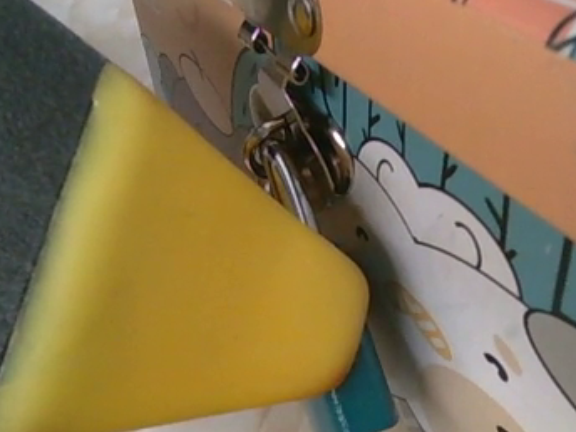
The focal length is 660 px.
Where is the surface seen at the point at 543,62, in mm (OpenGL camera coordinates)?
(20, 12, -50)

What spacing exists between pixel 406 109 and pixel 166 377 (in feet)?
0.117

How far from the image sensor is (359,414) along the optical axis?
0.264ft

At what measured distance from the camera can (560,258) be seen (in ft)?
0.198

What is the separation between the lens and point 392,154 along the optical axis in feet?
0.261

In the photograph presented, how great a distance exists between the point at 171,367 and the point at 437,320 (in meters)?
0.033

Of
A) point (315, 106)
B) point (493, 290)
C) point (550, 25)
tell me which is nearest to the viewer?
point (550, 25)

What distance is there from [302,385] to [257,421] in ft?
0.285

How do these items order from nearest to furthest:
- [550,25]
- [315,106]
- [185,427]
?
[550,25] → [315,106] → [185,427]

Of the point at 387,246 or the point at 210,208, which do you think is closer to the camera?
the point at 210,208

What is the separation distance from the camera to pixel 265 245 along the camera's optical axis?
0.232 feet

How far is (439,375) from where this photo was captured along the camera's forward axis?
8.3 centimetres

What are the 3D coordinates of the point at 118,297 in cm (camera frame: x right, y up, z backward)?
(-1.5, -0.7, -6.1)

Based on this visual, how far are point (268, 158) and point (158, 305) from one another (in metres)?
0.035

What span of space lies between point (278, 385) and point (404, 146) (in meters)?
0.031

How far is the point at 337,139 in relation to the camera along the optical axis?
89mm

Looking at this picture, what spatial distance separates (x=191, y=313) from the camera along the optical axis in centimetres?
6.5

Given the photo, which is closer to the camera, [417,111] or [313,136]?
[417,111]

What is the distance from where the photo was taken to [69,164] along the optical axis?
0.197 feet

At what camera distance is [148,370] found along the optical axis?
2.48 inches

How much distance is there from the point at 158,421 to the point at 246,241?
0.020 metres

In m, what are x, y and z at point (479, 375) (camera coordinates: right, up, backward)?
(0.022, -0.019, -0.074)

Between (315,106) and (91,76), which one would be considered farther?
(315,106)
